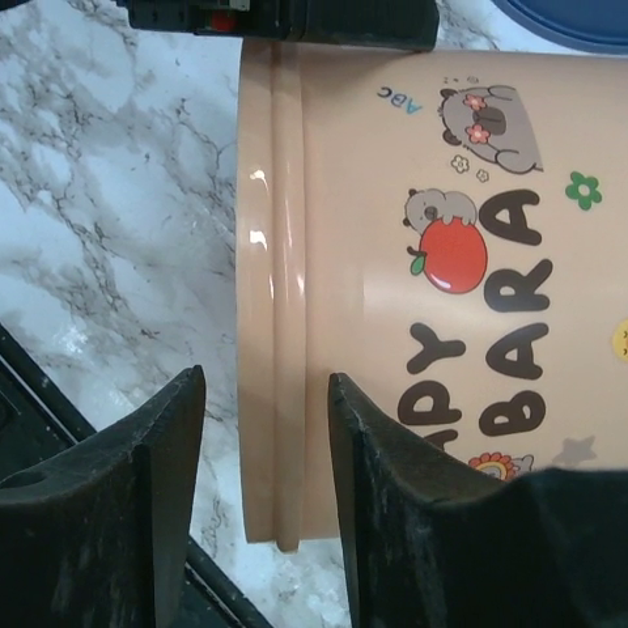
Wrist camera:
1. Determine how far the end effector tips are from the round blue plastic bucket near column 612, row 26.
0.415 m.
